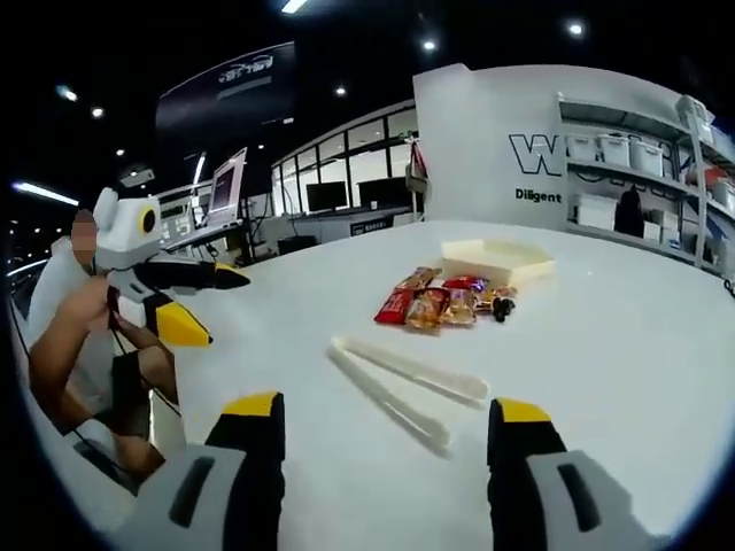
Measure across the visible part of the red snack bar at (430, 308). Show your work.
Physical size ≈ 3.3 cm
Edge pixels: (411, 303), (441, 312)
Apparent size = sqrt((441 - 411)^2 + (312 - 303)^2) = 31 px
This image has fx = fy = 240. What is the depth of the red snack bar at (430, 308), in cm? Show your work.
Distance from the camera = focal length * physical size / apparent size = 240 * 3.3 / 31 = 25.5 cm
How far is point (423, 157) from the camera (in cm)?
251.3
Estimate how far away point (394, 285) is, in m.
0.362
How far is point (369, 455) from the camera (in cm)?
11.5
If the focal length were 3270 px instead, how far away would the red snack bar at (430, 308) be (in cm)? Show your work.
Distance from the camera = focal length * physical size / apparent size = 3270 * 3.3 / 31 = 348.1 cm
